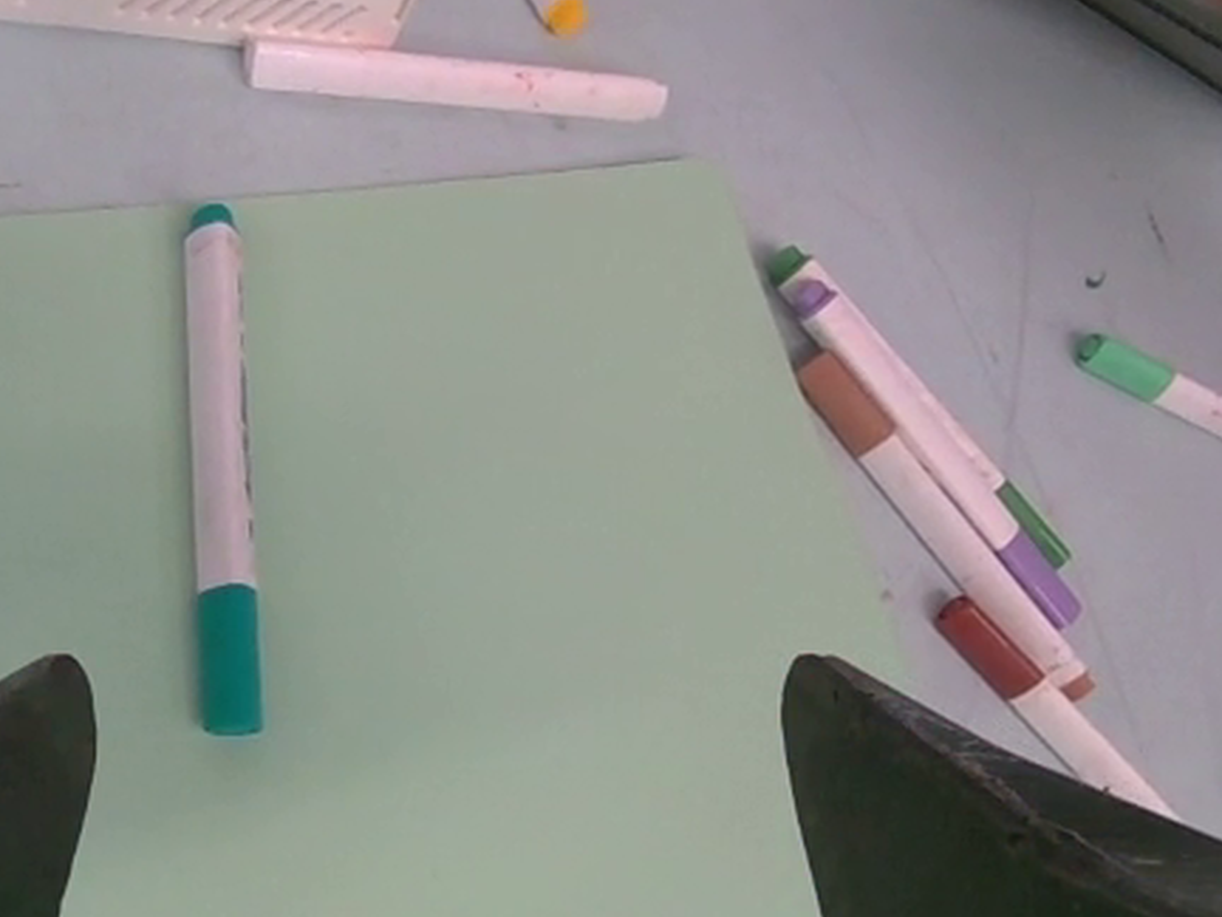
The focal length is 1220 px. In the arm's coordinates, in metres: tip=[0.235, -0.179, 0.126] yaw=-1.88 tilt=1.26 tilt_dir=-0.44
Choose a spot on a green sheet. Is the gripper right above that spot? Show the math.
Green sheet: at (431, 898)
Where the gripper would land: (229, 810)
Offset right in the picture ≈ 0.045 m
Offset up in the picture ≈ -0.017 m
Picture right, in the arm's axes = (cos(yaw), sin(yaw)) = (cos(-1.88), sin(-1.88)) = (-0.304, -0.953)
Picture up, in the arm's axes = (-sin(yaw), cos(yaw)) = (0.953, -0.304)
Move = offset right × picture right + offset up × picture up = 0.045 × (-0.304, -0.953) + (-0.017) × (0.953, -0.304) = (-0.030, -0.038) m
Goal = tip + move = (0.235, -0.179) + (-0.030, -0.038) = (0.205, -0.217) m
Distance to move = √((-0.030)² + (-0.038)²) = 0.048 m
Lined up (within 0.02 m)? 0.048 ≥ 0.02, so no
